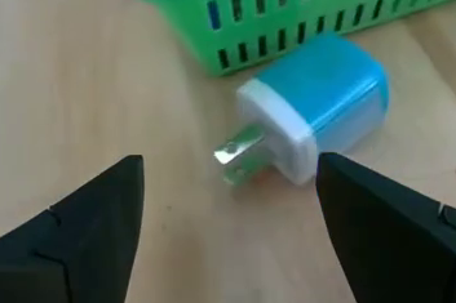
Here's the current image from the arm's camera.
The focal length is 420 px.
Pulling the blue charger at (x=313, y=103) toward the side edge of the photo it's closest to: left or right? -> right
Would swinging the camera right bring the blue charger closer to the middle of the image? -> yes
